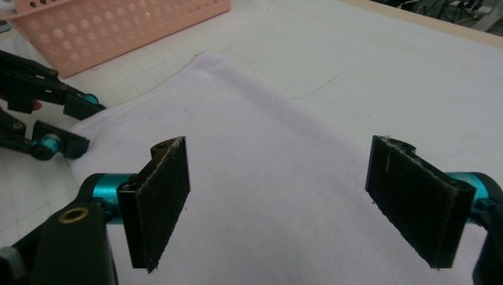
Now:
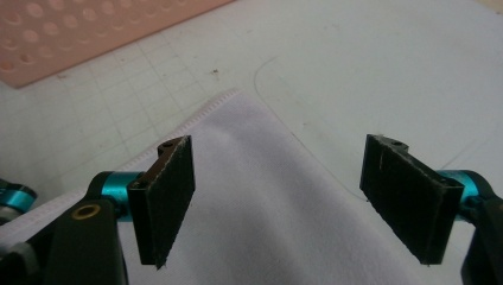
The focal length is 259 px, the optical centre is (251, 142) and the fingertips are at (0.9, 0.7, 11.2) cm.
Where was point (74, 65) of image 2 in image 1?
[103, 62]
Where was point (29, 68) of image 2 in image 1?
[75, 63]
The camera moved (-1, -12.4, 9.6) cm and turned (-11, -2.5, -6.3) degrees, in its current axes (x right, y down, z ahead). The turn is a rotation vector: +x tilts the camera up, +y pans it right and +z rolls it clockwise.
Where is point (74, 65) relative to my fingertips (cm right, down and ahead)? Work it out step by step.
Match in image 1: (103, 62)
Lens distortion: small
Corrected for the turn = (103, 62) rotated by (11, 2.5, 6.3) degrees = (118, -11)
Disparity in y = -11 - 65 = -76 px
Pixels from centre = -11 - 142 = -153 px
Depth = (focal length * move down - pixels from centre * move ahead) / disparity = (259 * (-12.4) - (-153) * 9.6) / (-76) = (-3211.6 - (-1468.8)) / (-76) = -1742.8 / (-76) = 22.9 cm
Right of the camera ~ -15.8 cm
Down from the camera ~ -6.8 cm
Offset = (right, down, depth) - fingertips = (-15.8, -6.8, 22.9) - (0.9, 0.7, 11.2) = (-16.7, -7.5, 11.7) cm
Between the fingers? no
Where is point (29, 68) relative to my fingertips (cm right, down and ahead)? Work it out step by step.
Match in image 1: (75, 63)
Lens distortion: small
Corrected for the turn = (75, 63) rotated by (11, 2.5, 6.3) degrees = (89, -12)
Disparity in y = -12 - 68 = -80 px
Pixels from centre = -12 - 142 = -154 px
Depth = (focal length * move down - pixels from centre * move ahead) / disparity = (259 * (-12.4) - (-154) * 9.6) / (-80) = (-3211.6 - (-1478.4)) / (-80) = -1733.2 / (-80) = 21.7 cm
Right of the camera ~ -18.8 cm
Down from the camera ~ -6.2 cm
Offset = (right, down, depth) - fingertips = (-18.8, -6.2, 21.7) - (0.9, 0.7, 11.2) = (-19.7, -6.9, 10.5) cm
Between the fingers? no
